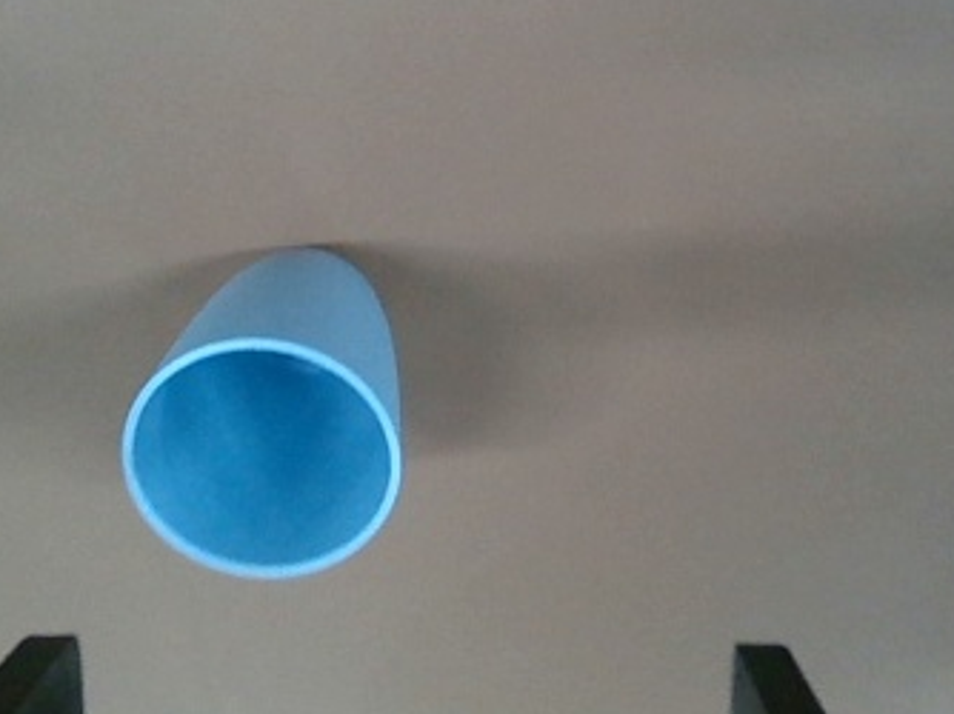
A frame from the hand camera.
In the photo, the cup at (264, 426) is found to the left of the gripper.
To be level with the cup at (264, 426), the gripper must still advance 218 mm.
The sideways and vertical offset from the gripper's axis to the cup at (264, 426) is 65 mm to the left and 21 mm down.
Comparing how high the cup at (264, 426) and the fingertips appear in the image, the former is higher.
